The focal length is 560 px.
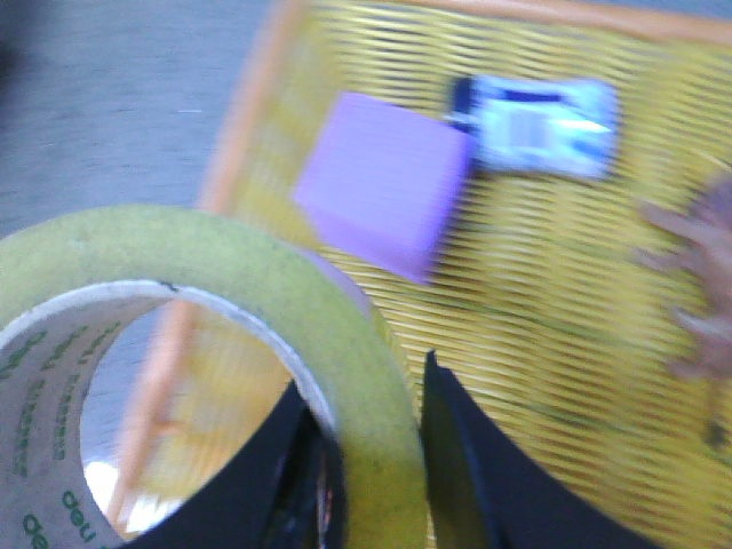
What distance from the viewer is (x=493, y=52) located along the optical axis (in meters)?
0.29

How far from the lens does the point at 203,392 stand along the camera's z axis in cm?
25.2

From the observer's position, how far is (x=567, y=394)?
11.06 inches

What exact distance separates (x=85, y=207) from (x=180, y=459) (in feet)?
0.56

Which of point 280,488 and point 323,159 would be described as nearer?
point 280,488

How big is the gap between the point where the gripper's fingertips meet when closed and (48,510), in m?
0.08

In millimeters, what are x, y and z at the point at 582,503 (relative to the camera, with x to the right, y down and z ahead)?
(27, 29, 69)

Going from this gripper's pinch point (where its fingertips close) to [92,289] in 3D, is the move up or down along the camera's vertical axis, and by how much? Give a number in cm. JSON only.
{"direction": "up", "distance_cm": 2.6}

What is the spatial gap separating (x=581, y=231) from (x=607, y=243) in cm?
1.4

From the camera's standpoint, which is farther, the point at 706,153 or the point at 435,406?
the point at 706,153

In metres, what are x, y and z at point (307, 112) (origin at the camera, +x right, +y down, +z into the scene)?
(-0.028, -0.076, 0.289)

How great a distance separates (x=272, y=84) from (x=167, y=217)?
0.569ft

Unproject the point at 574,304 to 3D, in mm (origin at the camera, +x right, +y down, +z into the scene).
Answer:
(110, 23, 294)

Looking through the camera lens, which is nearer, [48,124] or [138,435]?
[138,435]

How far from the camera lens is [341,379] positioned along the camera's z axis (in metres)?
0.11

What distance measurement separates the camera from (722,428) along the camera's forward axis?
27.0cm

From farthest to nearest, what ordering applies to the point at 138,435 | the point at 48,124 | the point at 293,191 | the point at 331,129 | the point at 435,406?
the point at 48,124 → the point at 293,191 → the point at 331,129 → the point at 138,435 → the point at 435,406

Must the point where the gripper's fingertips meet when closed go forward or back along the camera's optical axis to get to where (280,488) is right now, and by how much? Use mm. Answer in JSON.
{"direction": "back", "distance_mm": 42}

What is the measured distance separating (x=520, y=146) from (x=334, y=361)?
0.657 feet

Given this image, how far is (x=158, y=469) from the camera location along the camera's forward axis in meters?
0.24

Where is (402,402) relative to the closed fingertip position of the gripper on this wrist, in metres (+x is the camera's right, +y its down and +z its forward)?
(0.005, -0.004, -0.006)

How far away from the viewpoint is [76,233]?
114 millimetres

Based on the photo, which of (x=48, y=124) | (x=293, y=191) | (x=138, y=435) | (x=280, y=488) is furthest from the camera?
(x=48, y=124)

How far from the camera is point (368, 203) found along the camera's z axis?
246mm

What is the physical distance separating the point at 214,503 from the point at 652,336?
27.0cm

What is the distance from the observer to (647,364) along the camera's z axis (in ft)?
0.92

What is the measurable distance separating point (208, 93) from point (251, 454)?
0.31 metres
